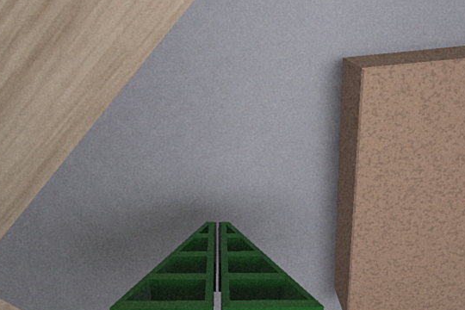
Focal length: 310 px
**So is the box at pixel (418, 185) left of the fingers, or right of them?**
Right.

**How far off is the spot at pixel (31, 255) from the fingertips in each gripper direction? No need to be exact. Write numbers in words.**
Left eleven centimetres, then down five centimetres, then forward four centimetres.

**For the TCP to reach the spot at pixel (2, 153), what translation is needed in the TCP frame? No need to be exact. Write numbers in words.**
Left eleven centimetres, then up two centimetres, then forward four centimetres.

